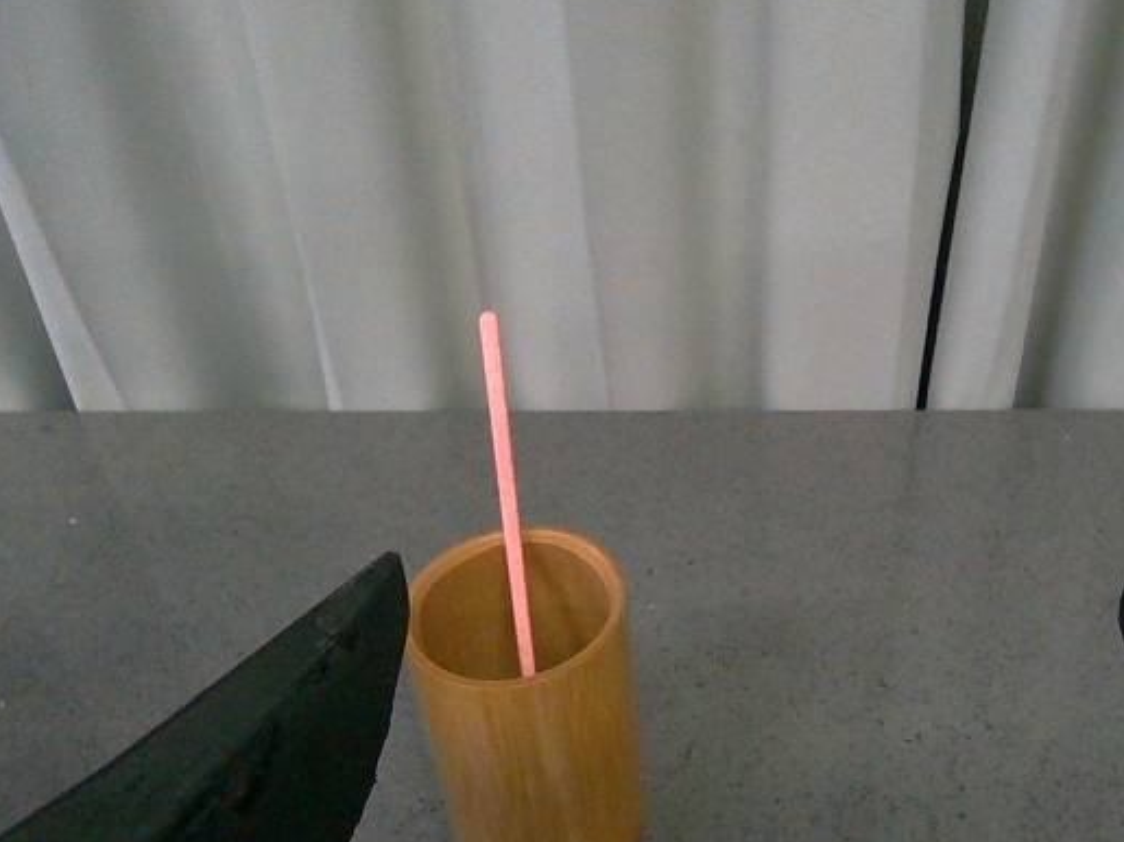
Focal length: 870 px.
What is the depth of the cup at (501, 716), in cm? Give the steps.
Physical size ≈ 7.1 cm
Edge pixels: (426, 723), (632, 705)
Size in the image = √((632 - 426)² + (723 - 705)²) = 207 px
Depth = focal length · physical size / size in the image = 870 · 7.1 / 207 = 29.8 cm
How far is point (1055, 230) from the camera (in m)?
0.609
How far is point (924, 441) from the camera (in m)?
0.615
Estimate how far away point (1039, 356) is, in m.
0.663
